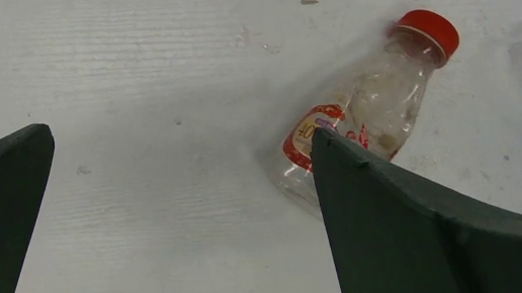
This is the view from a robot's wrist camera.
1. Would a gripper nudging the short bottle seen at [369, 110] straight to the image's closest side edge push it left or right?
right
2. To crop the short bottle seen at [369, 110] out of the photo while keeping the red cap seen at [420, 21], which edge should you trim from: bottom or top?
bottom
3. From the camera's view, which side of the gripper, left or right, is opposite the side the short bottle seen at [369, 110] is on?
left
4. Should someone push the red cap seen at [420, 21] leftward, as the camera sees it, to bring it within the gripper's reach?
yes
